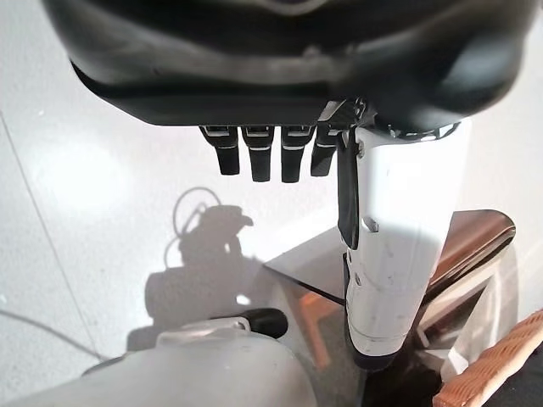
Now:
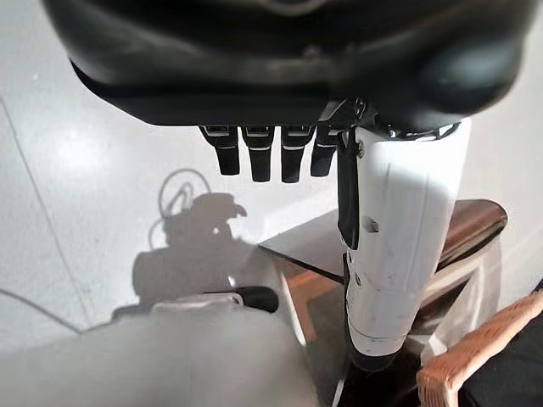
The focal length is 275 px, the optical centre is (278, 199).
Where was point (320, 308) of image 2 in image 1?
[331, 326]
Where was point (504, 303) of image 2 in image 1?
[524, 311]
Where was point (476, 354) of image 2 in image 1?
[493, 375]
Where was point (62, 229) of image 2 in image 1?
[69, 261]
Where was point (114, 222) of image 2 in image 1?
[120, 251]
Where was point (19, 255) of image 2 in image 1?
[28, 290]
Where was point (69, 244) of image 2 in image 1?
[77, 276]
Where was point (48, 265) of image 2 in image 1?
[56, 299]
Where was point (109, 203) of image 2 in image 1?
[114, 233]
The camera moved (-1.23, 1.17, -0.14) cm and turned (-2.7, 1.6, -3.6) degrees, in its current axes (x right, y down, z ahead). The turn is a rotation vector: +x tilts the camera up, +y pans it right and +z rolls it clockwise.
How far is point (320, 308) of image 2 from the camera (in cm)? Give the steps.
Same point in image 1: (331, 326)
Lens distortion: small
With the camera's turn undone = (331, 326) rotated by (2.7, -1.6, 3.6) degrees = (315, 313)
Parallax in x = 315 - 320 = -5 px, too small to triangulate
Depth by eye ≈ 62.3 cm
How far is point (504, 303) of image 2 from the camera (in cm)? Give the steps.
Same point in image 1: (524, 311)
Lens distortion: small
With the camera's turn undone = (524, 311) rotated by (2.7, -1.6, 3.6) degrees = (499, 308)
Parallax in x = 499 - 504 = -5 px, too small to triangulate
Depth by eye ≈ 75.9 cm
